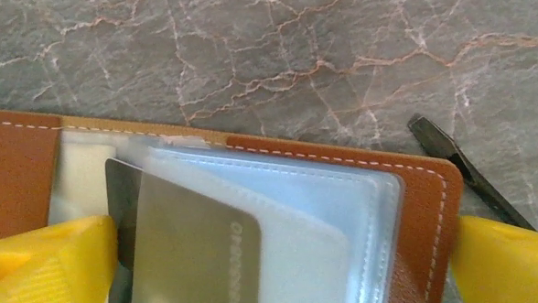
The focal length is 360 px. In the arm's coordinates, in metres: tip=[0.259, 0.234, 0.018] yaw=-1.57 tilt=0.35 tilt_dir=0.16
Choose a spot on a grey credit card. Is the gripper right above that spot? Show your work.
Grey credit card: pixel (193, 246)
Spot straight below the gripper: (285, 234)
Gap right in the picture ≈ -0.020 m
Gap up in the picture ≈ 0.004 m
Picture right, in the arm's axes = (cos(yaw), sin(yaw)) = (cos(-1.57), sin(-1.57)) = (0.001, -1.000)
Picture up, in the arm's axes = (-sin(yaw), cos(yaw)) = (1.000, 0.001)
Move = gap right × picture right + gap up × picture up = -0.020 × (0.001, -1.000) + 0.004 × (1.000, 0.001) = (0.004, 0.020) m
Target = tip + move = (0.259, 0.234) + (0.004, 0.020) = (0.263, 0.254) m
Length of the move = √(0.004² + 0.020²) = 0.02040 m
Lined up (within 0.02 m)? 0.02040 ≥ 0.02, so no
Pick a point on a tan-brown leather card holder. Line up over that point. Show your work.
Tan-brown leather card holder: pixel (433, 180)
Spot straight below the gripper: (285, 234)
Gap right in the picture ≈ 0.035 m
Gap up in the picture ≈ 0.017 m
Picture right, in the arm's axes = (cos(yaw), sin(yaw)) = (cos(-1.57), sin(-1.57)) = (0.001, -1.000)
Picture up, in the arm's axes = (-sin(yaw), cos(yaw)) = (1.000, 0.001)
Move = gap right × picture right + gap up × picture up = 0.035 × (0.001, -1.000) + 0.017 × (1.000, 0.001) = (0.017, -0.035) m
Target = tip + move = (0.259, 0.234) + (0.017, -0.035) = (0.276, 0.199) m
Length of the move = √(0.017² + (-0.035)²) = 0.039 m
Already lined up (within 0.02 m)? 0.039 ≥ 0.02, so no
